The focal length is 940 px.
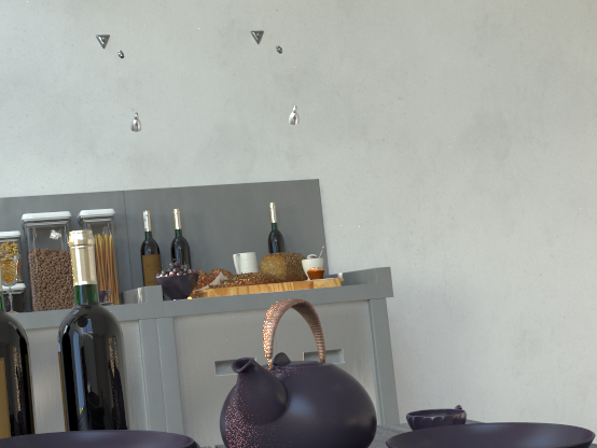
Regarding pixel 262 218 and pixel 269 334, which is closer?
pixel 269 334

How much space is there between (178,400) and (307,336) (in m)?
0.47

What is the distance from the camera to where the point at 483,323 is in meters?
3.88

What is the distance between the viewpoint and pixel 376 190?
3.79 metres

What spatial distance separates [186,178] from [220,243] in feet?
0.91

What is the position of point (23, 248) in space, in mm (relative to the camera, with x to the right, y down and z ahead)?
(-991, 86, 3306)

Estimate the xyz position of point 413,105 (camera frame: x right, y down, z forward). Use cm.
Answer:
(45, -47, 388)

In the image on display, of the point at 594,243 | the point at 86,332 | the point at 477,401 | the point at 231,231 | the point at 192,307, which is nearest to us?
the point at 86,332

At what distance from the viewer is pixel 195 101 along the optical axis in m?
3.59

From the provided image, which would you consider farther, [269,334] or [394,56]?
[394,56]

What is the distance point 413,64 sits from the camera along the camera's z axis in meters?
3.90

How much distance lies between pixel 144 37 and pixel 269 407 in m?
2.62

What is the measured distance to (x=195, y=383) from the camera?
2.92m

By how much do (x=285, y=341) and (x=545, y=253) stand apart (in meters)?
1.44

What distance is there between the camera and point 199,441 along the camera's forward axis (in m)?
2.91

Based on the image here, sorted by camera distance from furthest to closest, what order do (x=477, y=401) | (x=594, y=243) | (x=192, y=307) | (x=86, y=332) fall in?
(x=594, y=243) > (x=477, y=401) > (x=192, y=307) > (x=86, y=332)

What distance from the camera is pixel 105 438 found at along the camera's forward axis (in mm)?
1063

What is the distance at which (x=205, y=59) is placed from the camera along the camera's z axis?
362 centimetres

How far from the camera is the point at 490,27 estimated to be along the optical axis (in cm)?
403

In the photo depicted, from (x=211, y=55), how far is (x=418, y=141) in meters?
0.90

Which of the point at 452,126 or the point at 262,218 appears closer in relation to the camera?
the point at 262,218

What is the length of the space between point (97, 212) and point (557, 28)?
2.12 meters

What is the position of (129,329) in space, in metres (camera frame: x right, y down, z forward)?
(-0.52, 0.33, 2.87)
